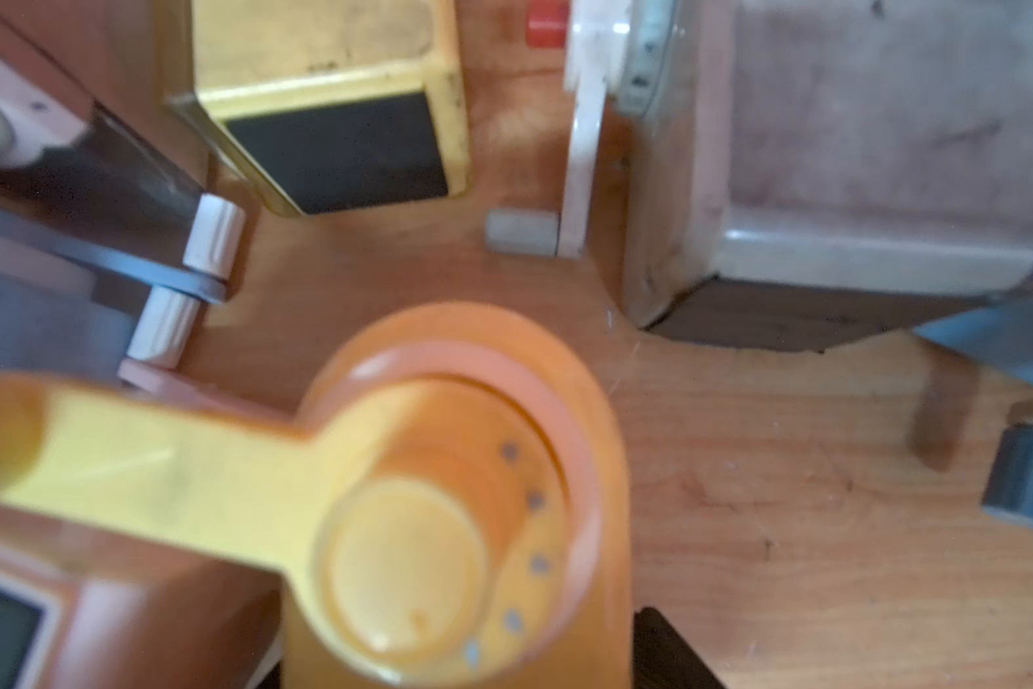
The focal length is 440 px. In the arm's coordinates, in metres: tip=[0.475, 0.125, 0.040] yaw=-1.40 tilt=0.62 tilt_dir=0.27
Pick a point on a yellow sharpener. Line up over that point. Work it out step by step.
Yellow sharpener: at (317, 88)
Going straight down, the gripper lands at: (498, 604)
Offset right in the picture ≈ -0.032 m
Offset up in the picture ≈ 0.101 m
Picture right, in the arm's axes = (cos(yaw), sin(yaw)) = (cos(-1.40), sin(-1.40)) = (0.170, -0.985)
Picture up, in the arm's axes = (-sin(yaw), cos(yaw)) = (0.985, 0.170)
Move = offset right × picture right + offset up × picture up = -0.032 × (0.170, -0.985) + 0.101 × (0.985, 0.170) = (0.094, 0.049) m
New position = tip + move = (0.475, 0.125) + (0.094, 0.049) = (0.569, 0.174) m
Length of the move = √(0.094² + 0.049²) = 0.106 m
Lined up already (within 0.02 m)? 0.106 ≥ 0.02, so no
